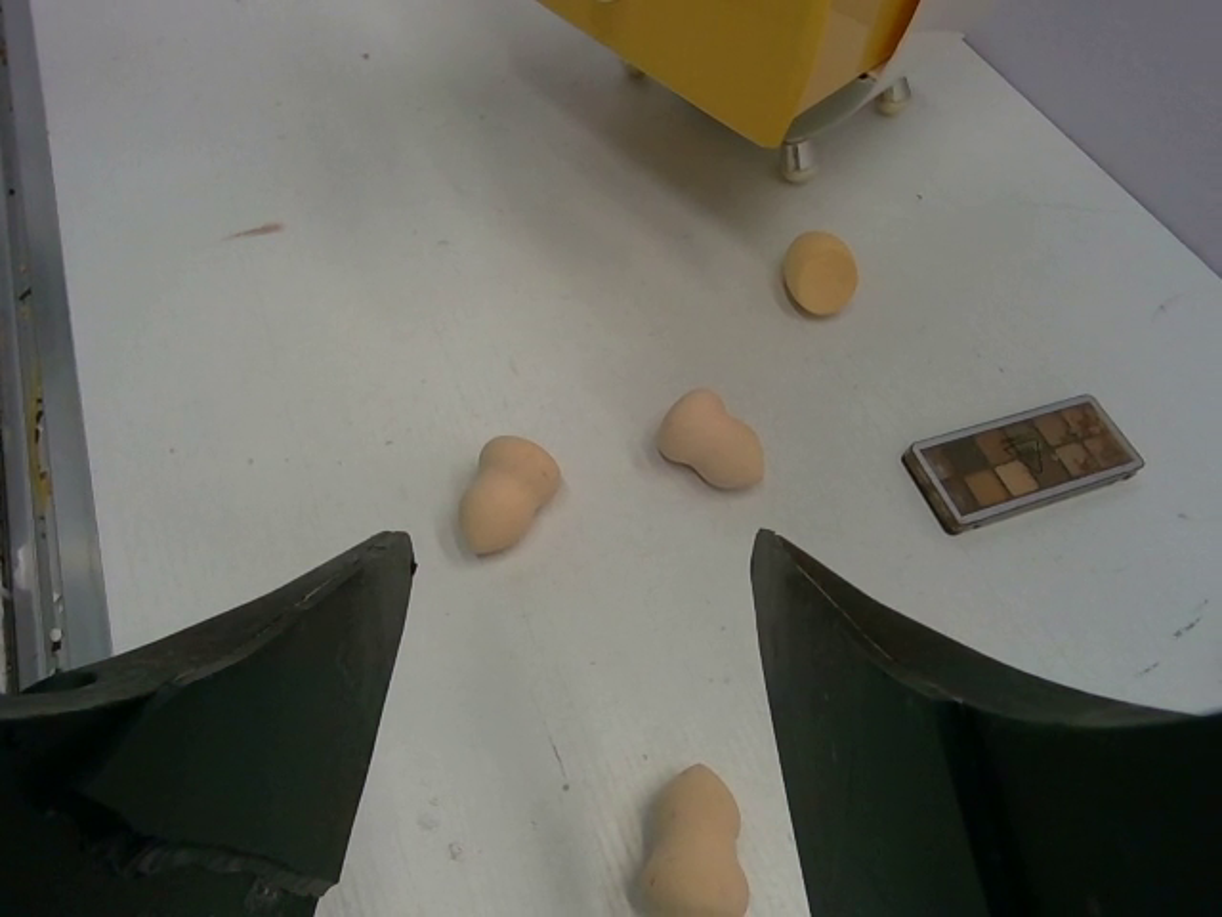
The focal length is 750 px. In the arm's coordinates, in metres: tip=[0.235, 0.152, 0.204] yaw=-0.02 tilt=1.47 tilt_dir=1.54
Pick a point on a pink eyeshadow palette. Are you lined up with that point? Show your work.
Pink eyeshadow palette: at (1028, 459)
Where the gripper would land if it went straight down: (533, 760)
Offset right in the picture ≈ 0.258 m
Offset up in the picture ≈ 0.162 m
Picture right, in the arm's axes = (cos(yaw), sin(yaw)) = (cos(-0.02), sin(-0.02)) = (1.000, -0.020)
Picture up, in the arm's axes = (-sin(yaw), cos(yaw)) = (0.020, 1.000)
Move = offset right × picture right + offset up × picture up = 0.258 × (1.000, -0.020) + 0.162 × (0.020, 1.000) = (0.261, 0.157) m
Target = tip + move = (0.235, 0.152) + (0.261, 0.157) = (0.496, 0.309) m
Length of the move = √(0.261² + 0.157²) = 0.305 m
Lined up (within 0.02 m)? 0.305 ≥ 0.02, so no
